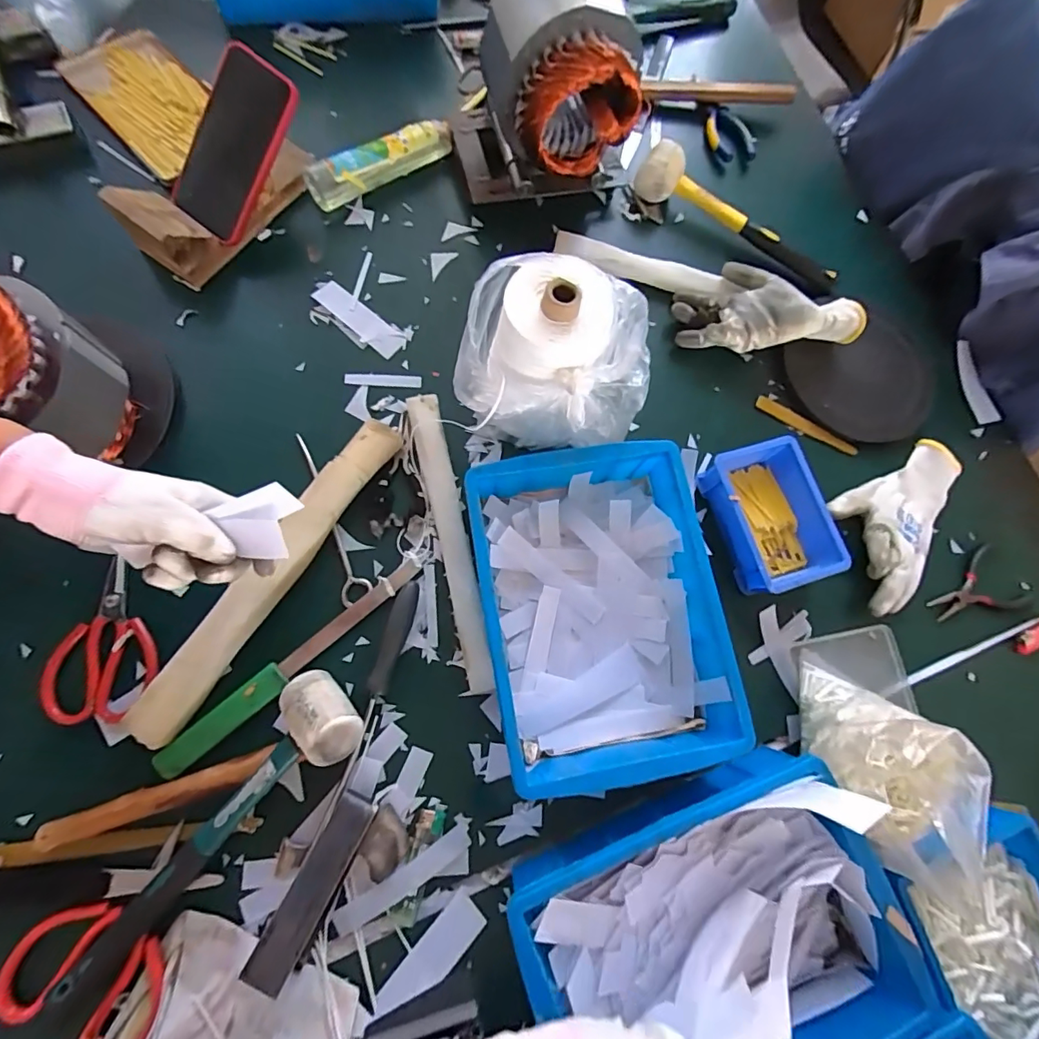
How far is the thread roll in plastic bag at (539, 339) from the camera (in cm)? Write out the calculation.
Opposite edges: (454, 367), (649, 366)
Real size across the line of sight ≈ 18.3 cm
Size in pixels = √((649 − 454)² + (367 − 366)²) = 195 px
Focal length ≈ 500 px
Distance from the camera = focal length × real size ÷ size in pixels = 500 × 18.3 ÷ 195 = 46.9 cm
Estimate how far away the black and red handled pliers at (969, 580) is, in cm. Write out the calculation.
Opposite edges: (926, 603), (988, 549)
Real size across the line of sight ≈ 9.2 cm
Size in pixels = √((988 − 926)² + (603 − 549)²) = 82 px
Distance from the camera = focal length × real size ÷ size in pixels = 500 × 9.2 ÷ 82 = 56.1 cm
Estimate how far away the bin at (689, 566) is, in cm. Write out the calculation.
Opposite edges: (568, 448), (640, 785)
Real size across the line of sight ≈ 31.7 cm
Size in pixels = √((640 − 568)² + (785 − 448)²) = 345 px
Distance from the camera = focal length × real size ÷ size in pixels = 500 × 31.7 ÷ 345 = 45.9 cm
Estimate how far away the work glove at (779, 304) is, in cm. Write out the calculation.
Opposite edges: (673, 303), (866, 324)
Real size across the line of sight ≈ 23.0 cm
Size in pixels = √((866 − 673)² + (324 − 303)²) = 194 px
Distance from the camera = focal length × real size ÷ size in pixels = 500 × 23.0 ÷ 194 = 59.3 cm
